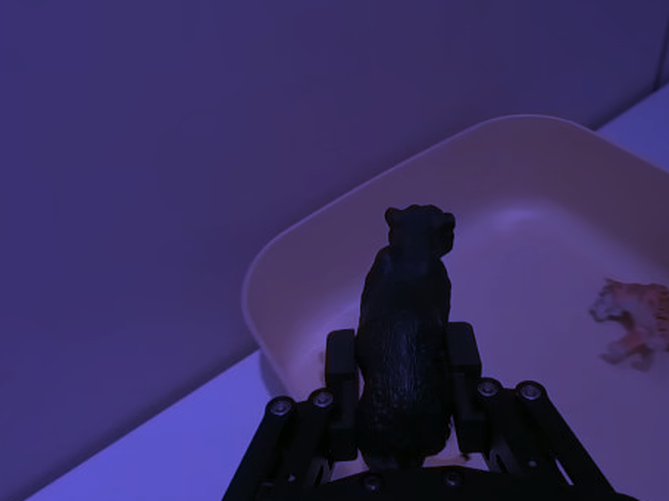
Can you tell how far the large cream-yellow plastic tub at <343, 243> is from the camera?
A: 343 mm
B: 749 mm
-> A
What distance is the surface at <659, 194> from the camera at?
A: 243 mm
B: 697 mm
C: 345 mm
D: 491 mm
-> C
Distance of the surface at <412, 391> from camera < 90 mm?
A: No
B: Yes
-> A
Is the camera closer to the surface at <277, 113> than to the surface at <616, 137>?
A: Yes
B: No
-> A
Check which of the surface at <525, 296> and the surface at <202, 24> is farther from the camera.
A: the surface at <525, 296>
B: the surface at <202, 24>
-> A
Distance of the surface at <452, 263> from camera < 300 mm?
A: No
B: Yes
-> A
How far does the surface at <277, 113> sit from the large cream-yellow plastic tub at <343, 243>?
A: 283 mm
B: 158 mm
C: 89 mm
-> C
